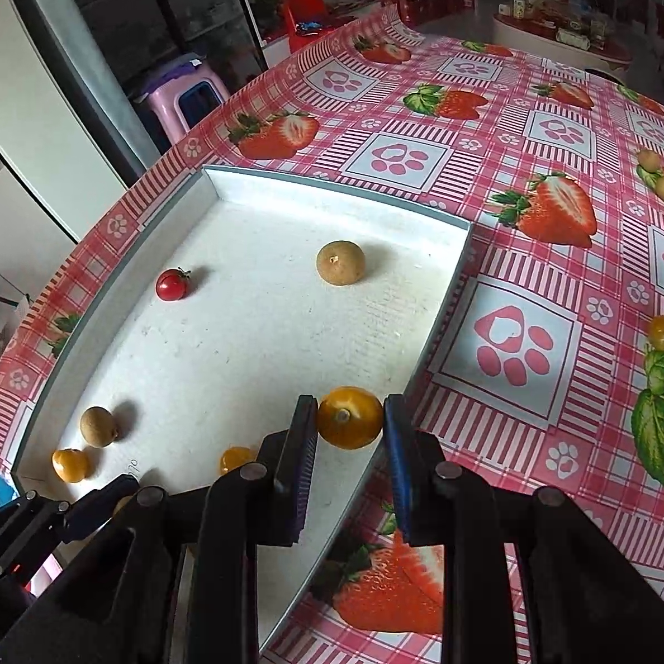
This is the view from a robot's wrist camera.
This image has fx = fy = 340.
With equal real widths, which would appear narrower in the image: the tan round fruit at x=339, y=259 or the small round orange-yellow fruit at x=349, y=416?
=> the tan round fruit
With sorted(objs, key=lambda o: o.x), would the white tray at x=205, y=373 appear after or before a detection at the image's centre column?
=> before
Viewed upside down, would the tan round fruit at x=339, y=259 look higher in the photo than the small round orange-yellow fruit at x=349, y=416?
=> no
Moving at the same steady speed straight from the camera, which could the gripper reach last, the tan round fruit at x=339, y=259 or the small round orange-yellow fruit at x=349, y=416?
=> the tan round fruit
